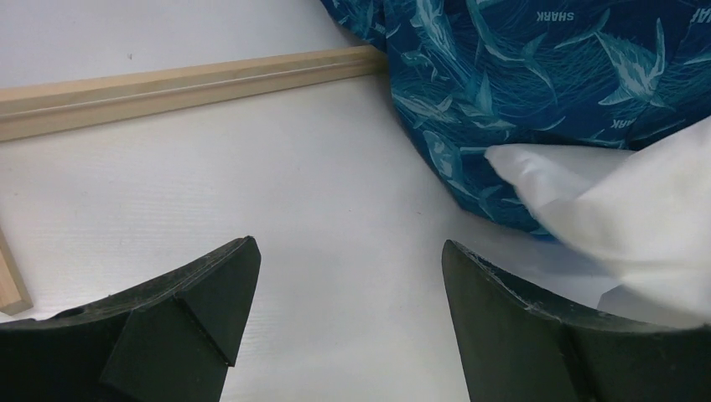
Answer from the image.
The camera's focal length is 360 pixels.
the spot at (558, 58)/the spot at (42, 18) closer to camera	the spot at (558, 58)
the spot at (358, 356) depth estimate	32.4 cm
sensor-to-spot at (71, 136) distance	29.2 cm
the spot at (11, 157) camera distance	26.7 cm
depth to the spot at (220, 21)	42.0 cm
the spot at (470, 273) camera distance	10.7 cm
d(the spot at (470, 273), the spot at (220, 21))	43.7 cm
